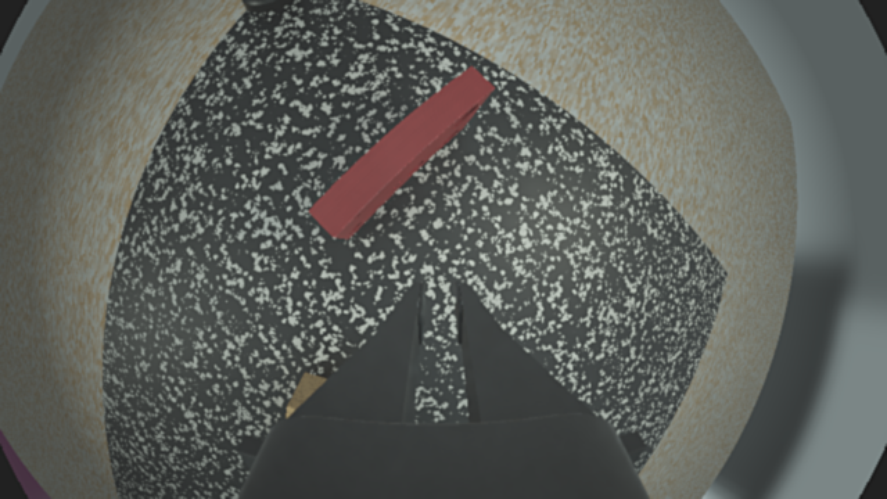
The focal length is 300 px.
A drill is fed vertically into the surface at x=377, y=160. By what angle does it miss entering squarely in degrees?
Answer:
0
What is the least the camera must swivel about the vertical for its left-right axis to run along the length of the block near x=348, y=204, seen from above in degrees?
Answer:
46
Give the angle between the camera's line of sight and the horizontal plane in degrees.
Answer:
78
